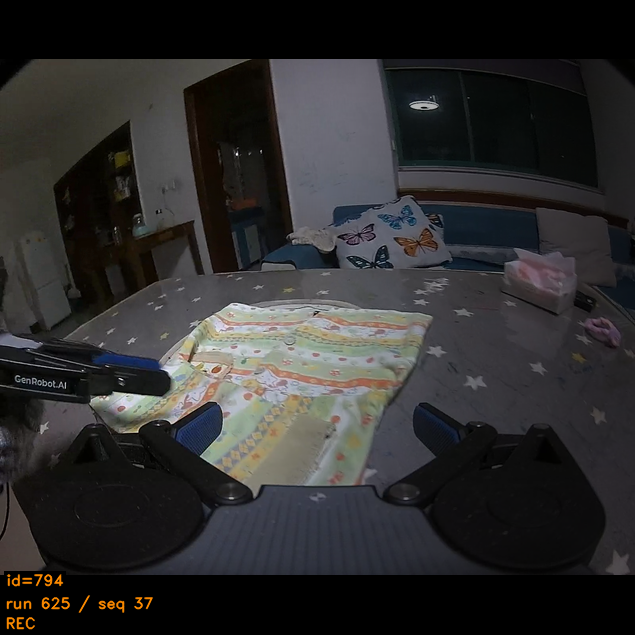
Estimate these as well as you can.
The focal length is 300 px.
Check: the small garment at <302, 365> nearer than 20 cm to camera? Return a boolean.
False
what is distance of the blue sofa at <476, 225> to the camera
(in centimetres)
Around 155.5 cm
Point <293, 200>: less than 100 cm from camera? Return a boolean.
False
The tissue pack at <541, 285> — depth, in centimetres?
Around 35.7 cm
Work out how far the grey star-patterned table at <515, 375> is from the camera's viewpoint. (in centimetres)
Around 25.5 cm
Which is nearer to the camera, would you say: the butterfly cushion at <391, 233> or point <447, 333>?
Point <447, 333>
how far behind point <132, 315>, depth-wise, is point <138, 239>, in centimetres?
Around 127.2 cm
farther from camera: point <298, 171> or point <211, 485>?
Point <298, 171>
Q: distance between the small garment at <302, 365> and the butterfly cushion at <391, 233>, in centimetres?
Around 137.1 cm
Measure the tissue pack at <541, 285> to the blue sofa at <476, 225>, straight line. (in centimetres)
Around 148.2 cm
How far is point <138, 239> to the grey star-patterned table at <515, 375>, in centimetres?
Around 235.7 cm
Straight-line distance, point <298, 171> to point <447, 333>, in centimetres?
Around 197.2 cm
